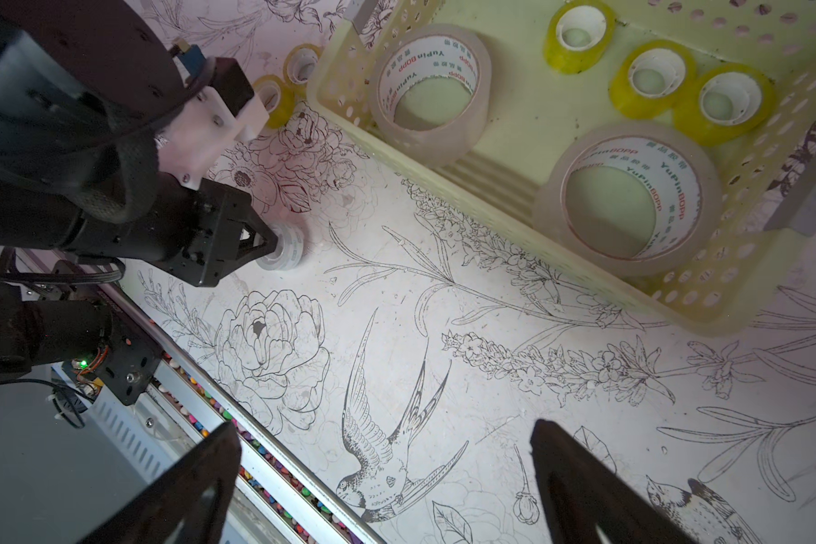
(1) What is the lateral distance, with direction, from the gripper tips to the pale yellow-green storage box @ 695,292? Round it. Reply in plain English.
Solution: The side offset from the fingertips to the pale yellow-green storage box @ 695,292 works out to 7 inches to the right.
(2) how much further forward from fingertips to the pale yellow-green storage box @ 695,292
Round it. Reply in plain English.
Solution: Along the gripper's pointing direction, the pale yellow-green storage box @ 695,292 lies ahead of the fingertips by 4 inches.
